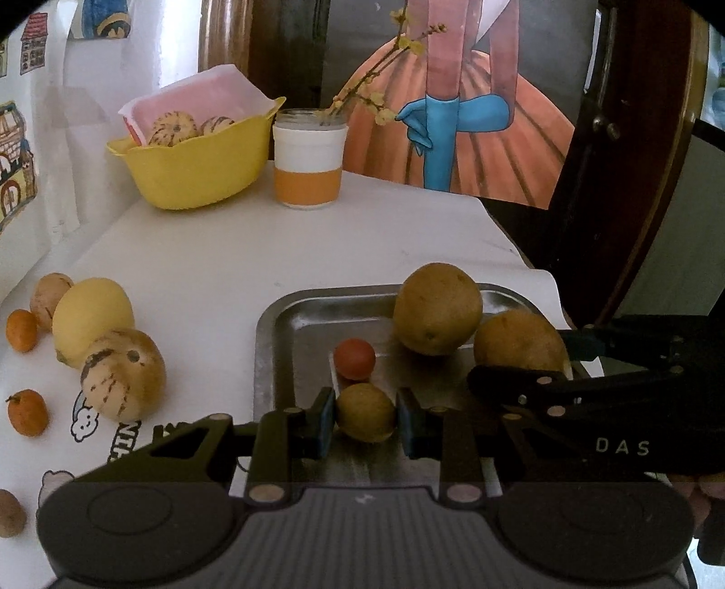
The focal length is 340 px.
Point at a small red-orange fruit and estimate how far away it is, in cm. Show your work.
Location: (354, 359)
Edges: (333, 359), (375, 359)
Apparent size = 375 - 333 = 42 px
True size ≈ 2.3 cm
Distance from the camera = focal length * true size / apparent size = 340 * 2.3 / 42 = 18.6 cm
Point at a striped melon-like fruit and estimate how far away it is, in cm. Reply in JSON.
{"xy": [122, 374], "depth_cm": 12.8}
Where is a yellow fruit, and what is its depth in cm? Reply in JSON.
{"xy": [93, 319], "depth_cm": 14.4}
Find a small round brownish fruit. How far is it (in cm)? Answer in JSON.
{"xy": [365, 418], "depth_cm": 14.0}
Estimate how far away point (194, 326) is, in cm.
20.9
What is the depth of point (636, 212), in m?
0.565
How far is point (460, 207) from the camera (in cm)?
42.7
